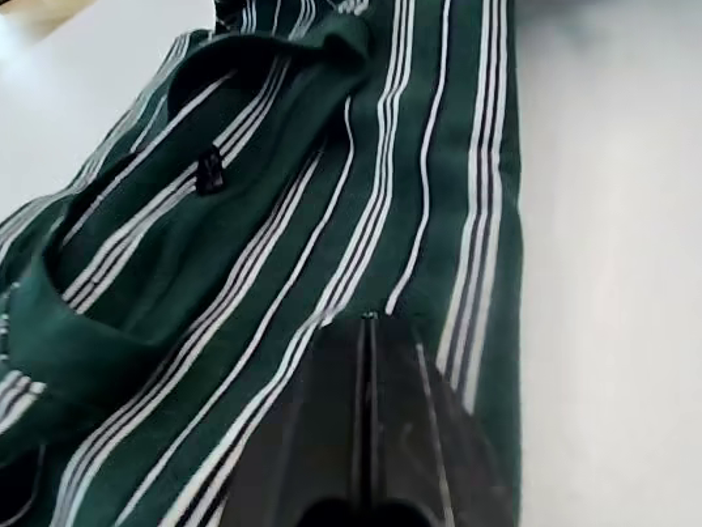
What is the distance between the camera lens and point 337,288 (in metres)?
0.126

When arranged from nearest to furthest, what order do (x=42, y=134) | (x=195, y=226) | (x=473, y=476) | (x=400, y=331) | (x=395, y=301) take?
1. (x=473, y=476)
2. (x=400, y=331)
3. (x=395, y=301)
4. (x=195, y=226)
5. (x=42, y=134)

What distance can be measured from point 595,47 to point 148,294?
225 mm

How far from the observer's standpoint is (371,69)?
7.28 inches

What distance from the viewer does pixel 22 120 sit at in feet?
1.043

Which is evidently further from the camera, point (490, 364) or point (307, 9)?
point (307, 9)

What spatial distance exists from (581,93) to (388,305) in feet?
0.446

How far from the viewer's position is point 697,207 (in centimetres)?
13.0

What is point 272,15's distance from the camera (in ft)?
0.750

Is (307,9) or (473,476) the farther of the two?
(307,9)

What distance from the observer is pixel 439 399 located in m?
0.064

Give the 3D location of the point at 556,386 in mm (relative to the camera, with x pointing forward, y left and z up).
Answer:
(111, -59, -35)

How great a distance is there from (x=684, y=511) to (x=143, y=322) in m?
0.169

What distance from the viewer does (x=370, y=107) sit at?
0.178 metres

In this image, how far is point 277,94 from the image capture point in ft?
0.624

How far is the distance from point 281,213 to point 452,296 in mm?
79

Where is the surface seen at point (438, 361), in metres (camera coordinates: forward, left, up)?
(0.098, -0.022, -0.025)

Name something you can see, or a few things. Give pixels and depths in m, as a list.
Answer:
- striped cloth (319, 204): 0.152 m
